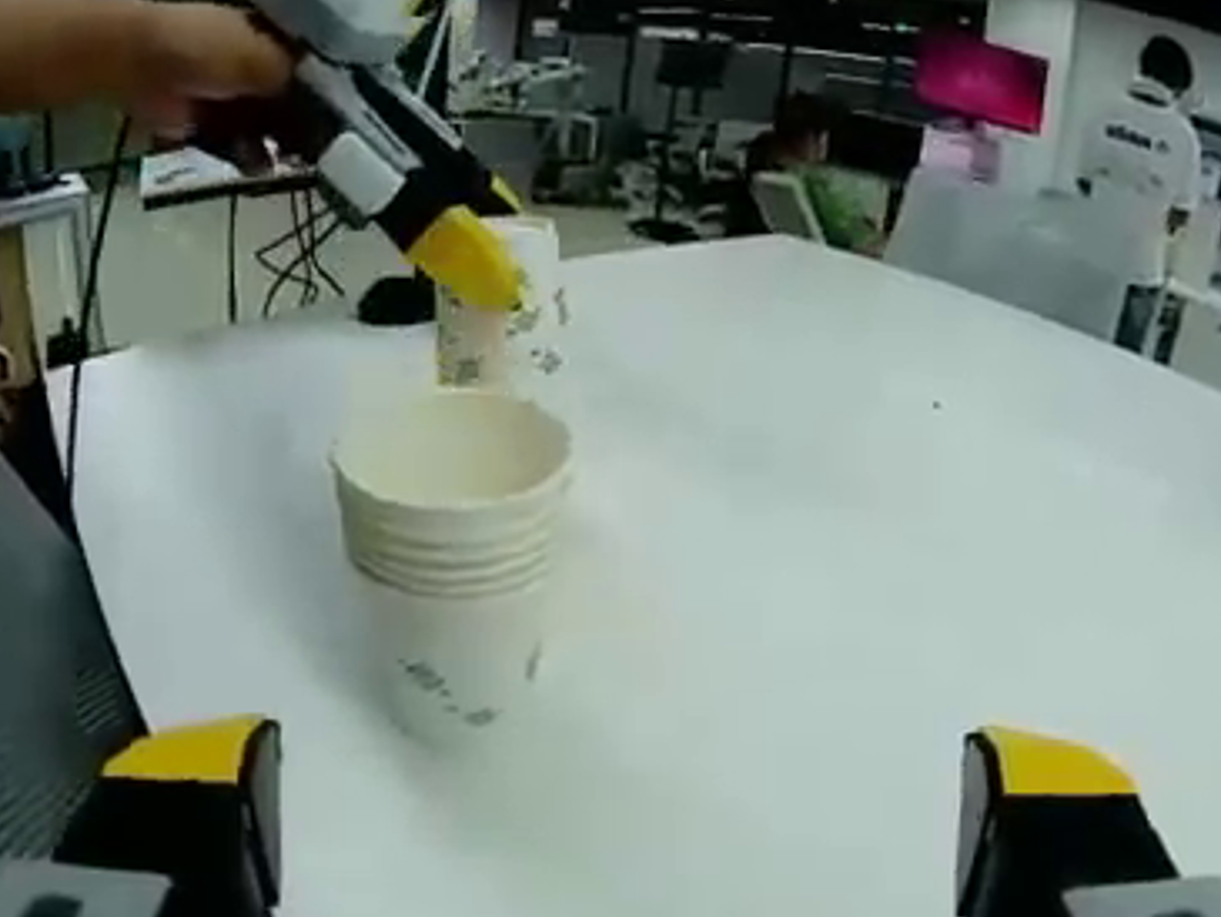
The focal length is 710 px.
In the camera image, the cup is present on which side of the monitor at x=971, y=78: left or right?
Left.
Treating the image as a 2D array with row 0 at the bottom, is the cup in a higher-numbered row than the monitor?
No.
Taking horizontal pixel position as a number rising toward the right, does the monitor score higher than the cup?
Yes.
